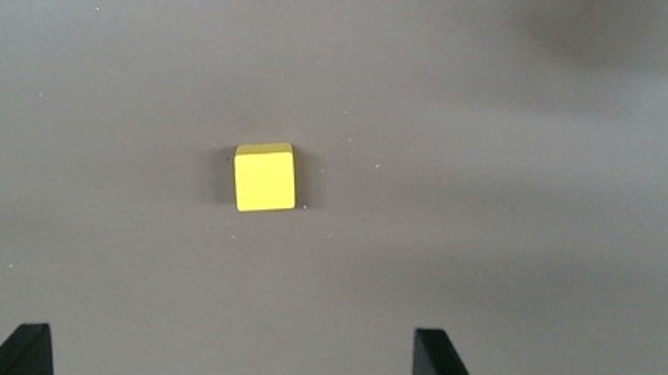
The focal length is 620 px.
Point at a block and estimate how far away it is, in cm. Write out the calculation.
Position in the image: (263, 177)
Endpoints: (234, 178), (296, 176)
Apparent span = √((296 - 234)² + (178 - 176)²) = 62 px
Real span ≈ 5.3 cm
Depth = focal length × real span / apparent span = 620 × 5.3 / 62 = 53.0 cm
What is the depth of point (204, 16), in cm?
55.5
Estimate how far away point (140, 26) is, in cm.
55.7
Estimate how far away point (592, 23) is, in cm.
54.9
